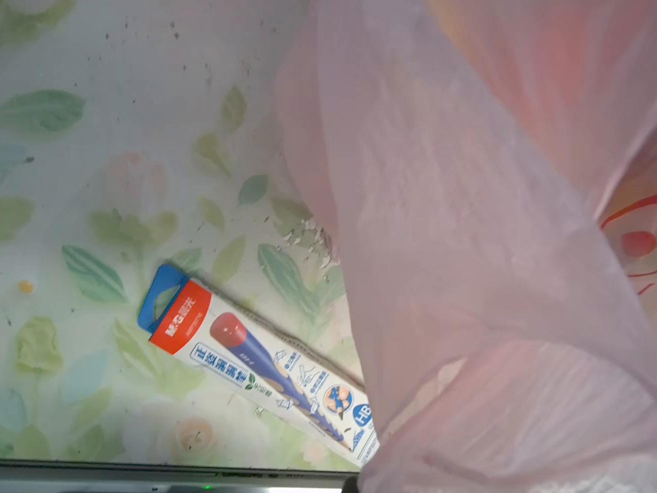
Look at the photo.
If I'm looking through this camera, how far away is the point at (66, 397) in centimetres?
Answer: 24.2 centimeters
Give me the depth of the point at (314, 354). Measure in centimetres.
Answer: 25.3 centimeters
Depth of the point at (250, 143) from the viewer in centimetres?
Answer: 26.7 centimeters
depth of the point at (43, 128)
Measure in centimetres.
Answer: 25.4 centimeters
